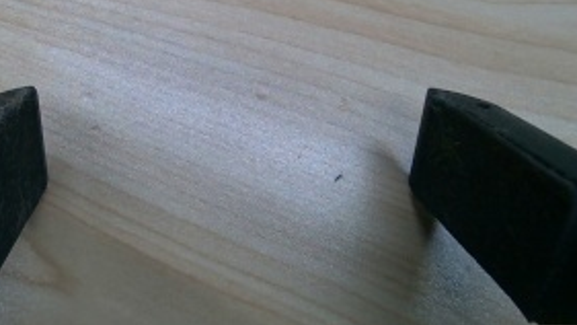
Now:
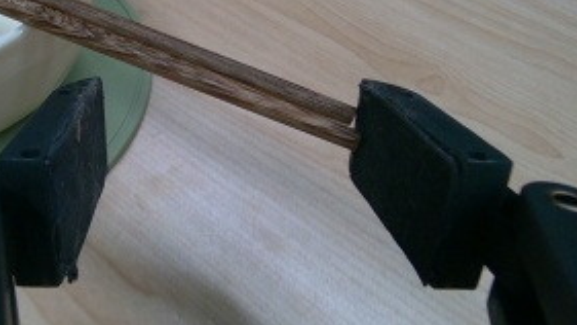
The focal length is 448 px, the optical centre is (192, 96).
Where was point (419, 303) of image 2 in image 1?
out of view
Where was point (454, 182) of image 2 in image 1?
on the gripper
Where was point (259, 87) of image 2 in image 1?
moved
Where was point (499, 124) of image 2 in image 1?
out of view
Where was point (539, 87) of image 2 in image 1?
out of view
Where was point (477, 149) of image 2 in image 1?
on the gripper
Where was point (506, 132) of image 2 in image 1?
out of view
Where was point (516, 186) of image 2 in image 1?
out of view
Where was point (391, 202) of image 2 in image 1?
on the gripper
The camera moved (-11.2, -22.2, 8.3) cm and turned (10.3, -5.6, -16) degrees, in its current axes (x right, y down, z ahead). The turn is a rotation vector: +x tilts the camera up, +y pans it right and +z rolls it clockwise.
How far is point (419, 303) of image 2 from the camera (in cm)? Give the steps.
Match in image 1: out of view, so can't triangulate
Estimated depth ≈ 14.7 cm
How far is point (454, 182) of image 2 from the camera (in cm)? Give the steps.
Match in image 1: it moves with the camera, so can't triangulate
Estimated depth ≈ 7.0 cm
